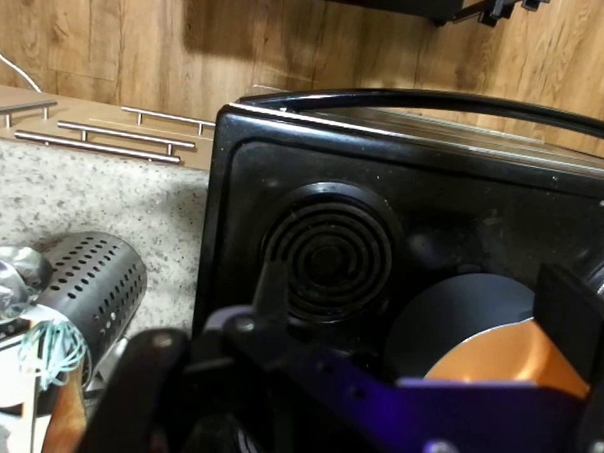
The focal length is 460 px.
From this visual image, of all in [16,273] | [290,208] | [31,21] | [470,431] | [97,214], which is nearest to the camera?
[470,431]

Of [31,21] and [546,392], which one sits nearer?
[546,392]

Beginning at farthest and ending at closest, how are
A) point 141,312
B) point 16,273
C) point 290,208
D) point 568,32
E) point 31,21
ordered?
1. point 568,32
2. point 31,21
3. point 141,312
4. point 290,208
5. point 16,273

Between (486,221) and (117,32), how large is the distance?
4.025 feet

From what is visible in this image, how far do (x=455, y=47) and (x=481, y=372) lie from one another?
1159 mm

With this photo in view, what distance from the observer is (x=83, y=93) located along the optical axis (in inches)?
54.89

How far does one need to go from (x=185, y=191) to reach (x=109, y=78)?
1006 millimetres

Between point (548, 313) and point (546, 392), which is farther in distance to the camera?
point (548, 313)

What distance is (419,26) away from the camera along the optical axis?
1409 mm

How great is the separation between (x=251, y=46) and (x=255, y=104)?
93.0 centimetres

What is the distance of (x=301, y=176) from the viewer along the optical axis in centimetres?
51.7

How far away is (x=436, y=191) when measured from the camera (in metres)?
0.529

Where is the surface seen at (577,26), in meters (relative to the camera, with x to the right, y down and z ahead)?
(0.913, -0.666, 1.495)

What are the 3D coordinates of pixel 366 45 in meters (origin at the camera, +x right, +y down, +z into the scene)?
(0.199, -0.556, 1.412)

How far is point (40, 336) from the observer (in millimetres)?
407

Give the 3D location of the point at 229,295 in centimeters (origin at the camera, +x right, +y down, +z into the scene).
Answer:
(-8.6, 8.3, 56.2)

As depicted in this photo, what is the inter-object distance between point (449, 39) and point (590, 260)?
3.529 feet

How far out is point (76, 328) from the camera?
0.412 meters

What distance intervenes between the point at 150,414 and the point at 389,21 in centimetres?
149.5

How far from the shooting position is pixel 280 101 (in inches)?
21.73

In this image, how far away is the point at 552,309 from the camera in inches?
5.68

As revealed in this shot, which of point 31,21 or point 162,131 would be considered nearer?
point 162,131

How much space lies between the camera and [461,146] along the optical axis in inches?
20.69
